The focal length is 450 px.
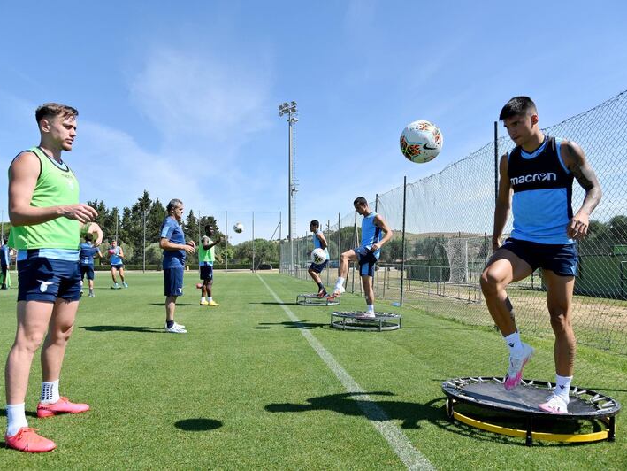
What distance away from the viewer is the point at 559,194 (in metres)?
3.35

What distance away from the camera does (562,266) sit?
329 centimetres

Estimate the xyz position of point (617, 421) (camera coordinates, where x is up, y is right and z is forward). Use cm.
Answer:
(-135, 220, 330)

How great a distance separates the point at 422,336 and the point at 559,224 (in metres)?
3.95

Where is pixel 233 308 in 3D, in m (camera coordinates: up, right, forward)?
(-1.78, -1.96, 11.05)

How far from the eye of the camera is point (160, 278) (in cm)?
3133

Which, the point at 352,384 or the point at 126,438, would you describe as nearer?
the point at 126,438

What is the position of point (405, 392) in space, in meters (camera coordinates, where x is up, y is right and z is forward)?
(-1.38, 0.81, 3.99)

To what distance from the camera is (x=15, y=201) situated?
279 centimetres

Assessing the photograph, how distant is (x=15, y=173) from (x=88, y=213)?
0.51 m

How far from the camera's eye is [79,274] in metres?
3.29

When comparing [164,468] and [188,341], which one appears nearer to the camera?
[164,468]

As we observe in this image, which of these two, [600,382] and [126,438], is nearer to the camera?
[126,438]

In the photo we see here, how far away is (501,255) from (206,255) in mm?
9262

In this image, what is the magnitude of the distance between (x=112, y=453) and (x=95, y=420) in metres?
0.69

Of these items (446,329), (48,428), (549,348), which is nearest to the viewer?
(48,428)

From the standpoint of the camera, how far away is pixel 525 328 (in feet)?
28.8

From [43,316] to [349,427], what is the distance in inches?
84.5

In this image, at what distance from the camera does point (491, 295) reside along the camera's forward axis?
127 inches

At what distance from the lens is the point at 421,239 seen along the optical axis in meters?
14.0

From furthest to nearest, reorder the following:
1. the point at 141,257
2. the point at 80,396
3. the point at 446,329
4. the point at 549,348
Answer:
the point at 141,257 → the point at 446,329 → the point at 549,348 → the point at 80,396

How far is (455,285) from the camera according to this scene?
1691cm

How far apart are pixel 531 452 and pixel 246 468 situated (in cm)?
170
